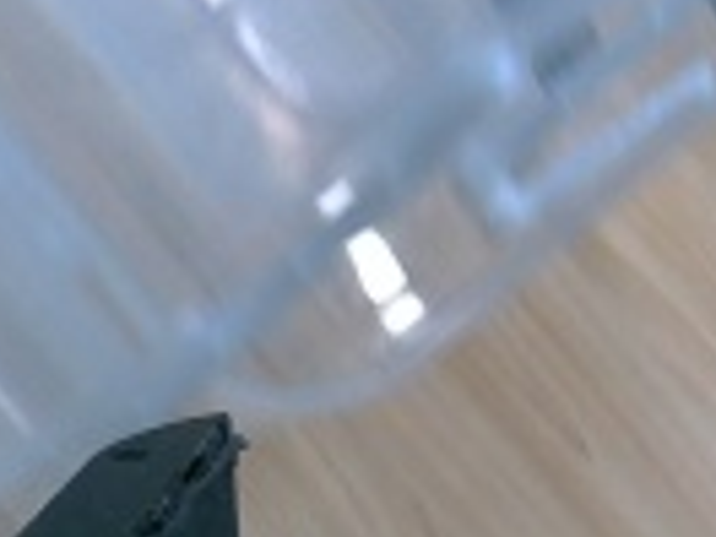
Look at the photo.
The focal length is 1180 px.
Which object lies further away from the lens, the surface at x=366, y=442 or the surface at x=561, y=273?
The surface at x=561, y=273
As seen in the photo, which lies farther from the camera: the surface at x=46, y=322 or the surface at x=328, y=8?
The surface at x=328, y=8
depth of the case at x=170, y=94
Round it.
Roughly 14 in
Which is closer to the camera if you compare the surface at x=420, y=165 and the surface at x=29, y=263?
The surface at x=29, y=263
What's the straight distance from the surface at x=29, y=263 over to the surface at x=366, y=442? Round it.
Roughly 4 in
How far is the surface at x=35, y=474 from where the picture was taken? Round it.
Roughly 11 in
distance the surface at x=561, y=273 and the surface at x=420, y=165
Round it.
Roughly 2 in
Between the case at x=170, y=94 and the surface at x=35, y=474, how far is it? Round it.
Roughly 5 in
